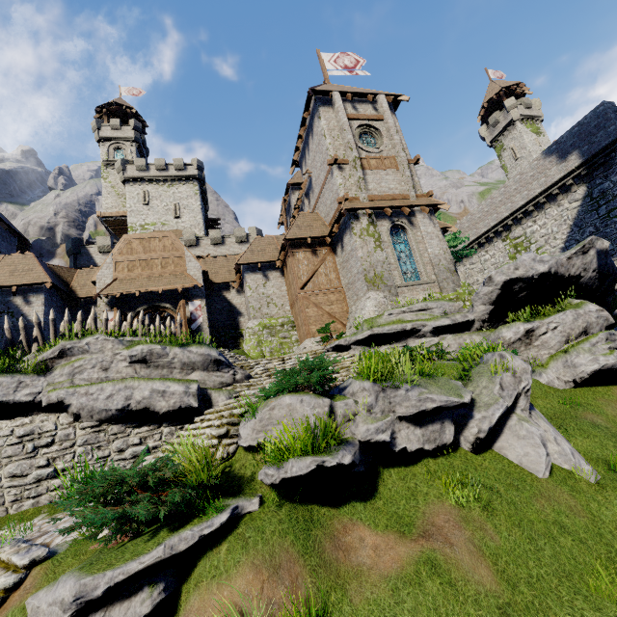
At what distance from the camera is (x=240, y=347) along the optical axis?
22766mm

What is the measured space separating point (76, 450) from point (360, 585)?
31.9ft

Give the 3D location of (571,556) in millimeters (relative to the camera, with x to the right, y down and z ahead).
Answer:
(4567, 4316, 5363)

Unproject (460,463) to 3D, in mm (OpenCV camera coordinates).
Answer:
(3530, 3597, 7172)

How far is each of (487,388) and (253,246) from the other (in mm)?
19341

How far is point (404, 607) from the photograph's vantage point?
15.3ft

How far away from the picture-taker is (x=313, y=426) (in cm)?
602

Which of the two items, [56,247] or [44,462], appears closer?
[44,462]

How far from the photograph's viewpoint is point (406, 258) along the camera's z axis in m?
18.6

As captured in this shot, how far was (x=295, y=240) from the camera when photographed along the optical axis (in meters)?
20.3

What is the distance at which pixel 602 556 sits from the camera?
5.24 metres

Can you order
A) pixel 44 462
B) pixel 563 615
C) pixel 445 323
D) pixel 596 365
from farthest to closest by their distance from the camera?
pixel 445 323, pixel 596 365, pixel 44 462, pixel 563 615

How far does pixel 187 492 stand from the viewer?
5.20m

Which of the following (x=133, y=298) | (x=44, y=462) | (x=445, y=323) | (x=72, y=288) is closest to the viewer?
(x=44, y=462)

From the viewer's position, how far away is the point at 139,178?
43.8 metres

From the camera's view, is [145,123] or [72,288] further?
[145,123]

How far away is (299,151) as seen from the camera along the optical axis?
81.9ft

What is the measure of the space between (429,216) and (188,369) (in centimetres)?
1638

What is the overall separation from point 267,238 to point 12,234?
881 inches

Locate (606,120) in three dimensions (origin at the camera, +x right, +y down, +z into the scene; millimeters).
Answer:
(18150, -11465, 18766)

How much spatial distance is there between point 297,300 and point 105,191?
1654 inches

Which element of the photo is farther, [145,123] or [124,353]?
[145,123]

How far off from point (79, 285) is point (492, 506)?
87.3 feet
